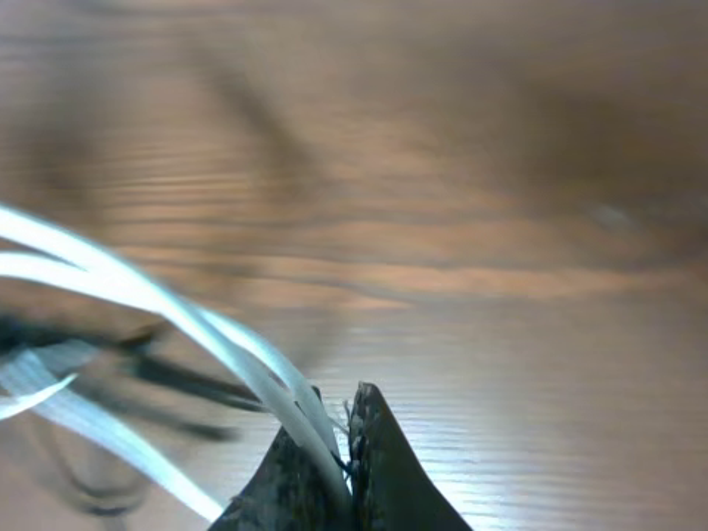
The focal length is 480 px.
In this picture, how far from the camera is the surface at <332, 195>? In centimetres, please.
29.3cm.
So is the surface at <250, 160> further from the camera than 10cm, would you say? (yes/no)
Yes.
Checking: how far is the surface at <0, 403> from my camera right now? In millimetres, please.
330mm.
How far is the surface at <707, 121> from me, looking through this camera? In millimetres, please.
251mm.
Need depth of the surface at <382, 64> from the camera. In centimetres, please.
29.5cm.
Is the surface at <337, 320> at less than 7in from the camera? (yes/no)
No.
